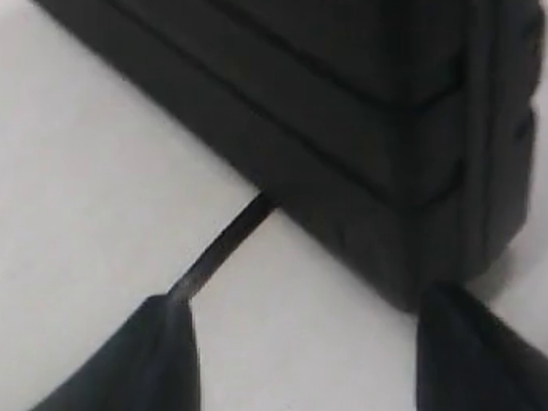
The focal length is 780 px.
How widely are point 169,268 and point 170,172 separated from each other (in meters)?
0.045

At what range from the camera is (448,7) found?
15.4 centimetres

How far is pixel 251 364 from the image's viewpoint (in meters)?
0.275

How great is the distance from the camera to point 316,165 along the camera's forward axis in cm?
23.6

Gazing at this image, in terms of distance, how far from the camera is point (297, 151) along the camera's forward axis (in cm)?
24.0

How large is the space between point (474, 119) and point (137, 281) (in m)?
0.164

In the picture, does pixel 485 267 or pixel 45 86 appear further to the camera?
pixel 45 86

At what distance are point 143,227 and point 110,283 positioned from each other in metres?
0.026

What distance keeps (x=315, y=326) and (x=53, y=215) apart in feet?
0.421

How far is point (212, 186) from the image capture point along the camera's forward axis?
0.319 meters

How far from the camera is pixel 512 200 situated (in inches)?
9.10

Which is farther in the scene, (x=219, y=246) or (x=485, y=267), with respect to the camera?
(x=219, y=246)

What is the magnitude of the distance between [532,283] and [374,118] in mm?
112

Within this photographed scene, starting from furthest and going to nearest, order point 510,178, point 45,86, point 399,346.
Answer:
point 45,86, point 399,346, point 510,178

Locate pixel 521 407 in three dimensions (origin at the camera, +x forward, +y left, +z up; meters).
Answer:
(0.079, -0.025, -0.020)

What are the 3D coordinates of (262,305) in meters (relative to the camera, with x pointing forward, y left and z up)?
(0.286, 0.004, -0.036)

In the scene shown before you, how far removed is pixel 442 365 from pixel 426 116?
8.8cm

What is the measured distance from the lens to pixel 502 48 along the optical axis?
0.565ft

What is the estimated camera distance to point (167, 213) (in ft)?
1.044

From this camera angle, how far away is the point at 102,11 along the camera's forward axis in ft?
1.027

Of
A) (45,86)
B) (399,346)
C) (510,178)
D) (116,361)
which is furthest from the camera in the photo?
(45,86)

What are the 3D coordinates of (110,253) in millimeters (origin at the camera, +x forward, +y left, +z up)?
(316, 65, -19)

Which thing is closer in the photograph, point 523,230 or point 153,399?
point 153,399
